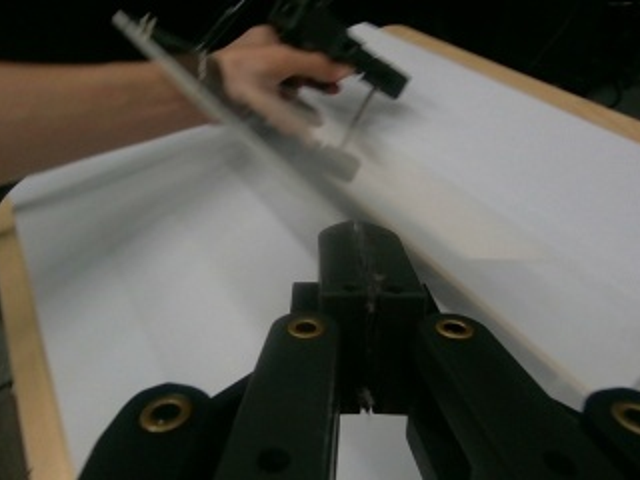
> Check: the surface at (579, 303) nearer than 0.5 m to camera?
Yes
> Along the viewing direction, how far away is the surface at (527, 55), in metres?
About 1.396 m
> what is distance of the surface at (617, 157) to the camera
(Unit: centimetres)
About 38.4 cm
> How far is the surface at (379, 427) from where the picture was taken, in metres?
About 0.238 m
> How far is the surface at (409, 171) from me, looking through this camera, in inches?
About 15.4 in
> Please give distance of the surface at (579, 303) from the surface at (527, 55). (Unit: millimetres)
About 1373 mm
